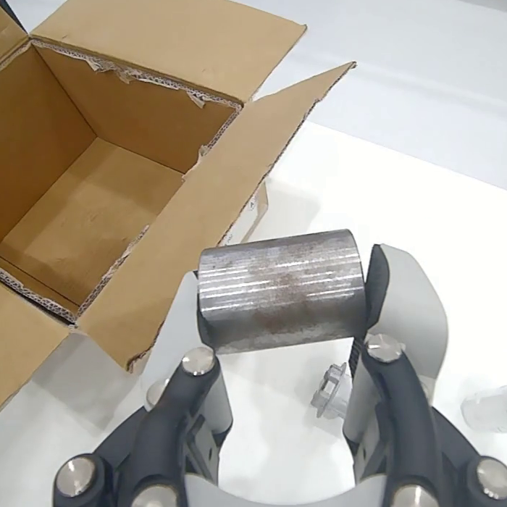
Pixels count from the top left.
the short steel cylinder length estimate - 4.8 centimetres
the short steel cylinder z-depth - 10.2 centimetres
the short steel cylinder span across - 3.3 centimetres
